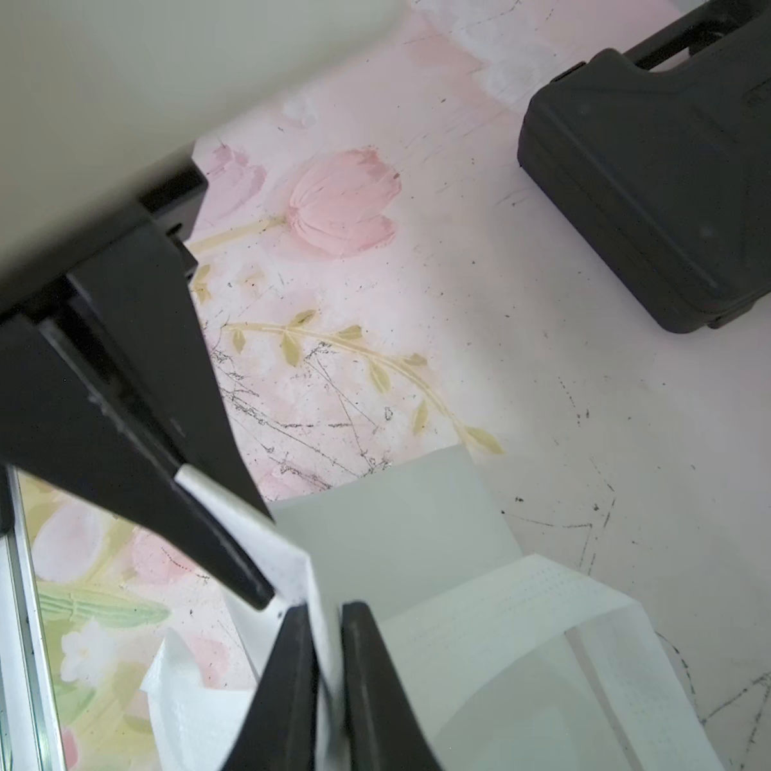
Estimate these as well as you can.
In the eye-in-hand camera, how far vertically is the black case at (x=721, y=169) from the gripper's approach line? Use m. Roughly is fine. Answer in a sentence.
In the wrist camera image, the vertical offset of the black case at (x=721, y=169) from the gripper's pointing line is 0.08 m up.
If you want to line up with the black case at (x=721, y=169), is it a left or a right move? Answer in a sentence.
The lateral correction needed for the black case at (x=721, y=169) is to the right.
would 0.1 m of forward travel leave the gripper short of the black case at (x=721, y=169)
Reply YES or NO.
YES
